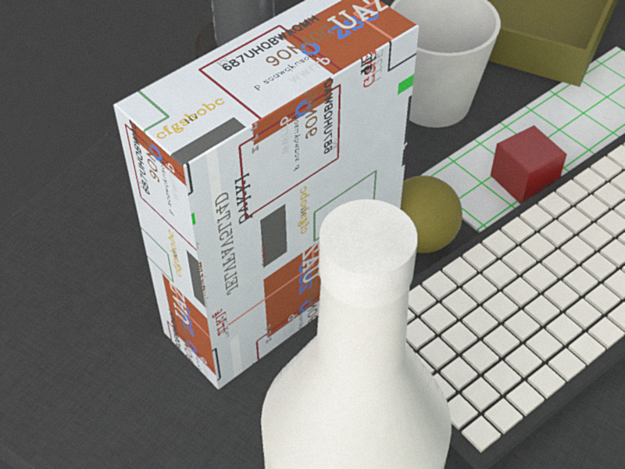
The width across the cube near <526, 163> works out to 4.9 cm.
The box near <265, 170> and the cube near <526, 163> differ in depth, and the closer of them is the box.
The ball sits 62.9 cm from the camera.
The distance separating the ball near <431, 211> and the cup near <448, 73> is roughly 12.5 cm.
